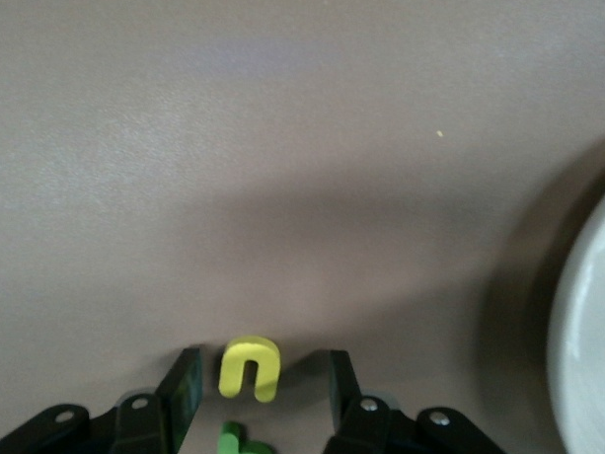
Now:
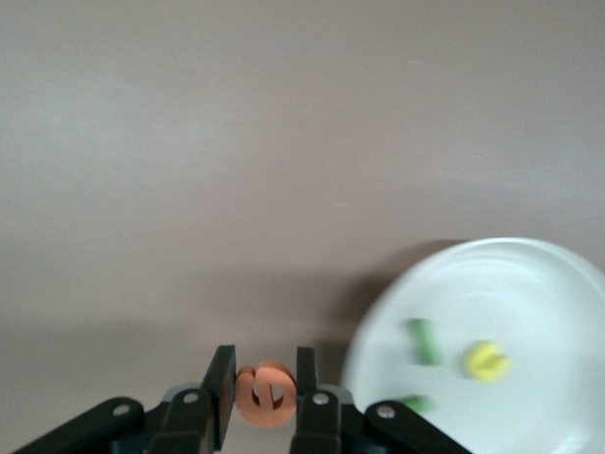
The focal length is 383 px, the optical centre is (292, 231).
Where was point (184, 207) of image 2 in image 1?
[201, 231]
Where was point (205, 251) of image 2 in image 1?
[258, 283]
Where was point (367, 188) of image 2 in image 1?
[472, 91]
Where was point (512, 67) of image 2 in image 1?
out of view
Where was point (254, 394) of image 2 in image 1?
moved
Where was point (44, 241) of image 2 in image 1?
[30, 352]
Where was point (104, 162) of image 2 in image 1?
[60, 209]
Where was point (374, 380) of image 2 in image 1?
[585, 385]
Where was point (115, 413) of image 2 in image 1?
on the gripper
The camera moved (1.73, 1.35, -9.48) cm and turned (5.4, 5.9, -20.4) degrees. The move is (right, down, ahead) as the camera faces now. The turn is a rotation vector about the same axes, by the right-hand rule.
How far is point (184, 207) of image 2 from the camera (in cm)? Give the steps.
Match in image 1: (201, 231)
Lens distortion: small
Without the rotation = (201, 231) rotated by (-5.4, -5.9, 20.4) degrees = (158, 227)
Parallax in x = 158 - 184 = -26 px
Pixels from centre = 158 - 292 = -134 px
Depth = (focal length * move right - pixels from centre * move ahead) / parallax = (383 * 1.73 - (-134) * (-9.48)) / (-26) = (662.59 - 1270.32) / (-26) = -607.73 / (-26) = 23.4 cm
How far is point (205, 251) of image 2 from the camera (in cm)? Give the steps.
Match in image 1: (258, 283)
Lens distortion: small
Without the rotation = (258, 283) rotated by (-5.4, -5.9, 20.4) degrees = (195, 298)
Parallax in y = 298 - 251 = 47 px
Pixels from centre = 298 - 231 = 67 px
Depth = (focal length * move down - pixels from centre * move ahead) / parallax = (383 * 1.35 - 67 * (-9.48)) / 47 = (517.05 - (-635.16)) / 47 = 1152.21 / 47 = 24.5 cm
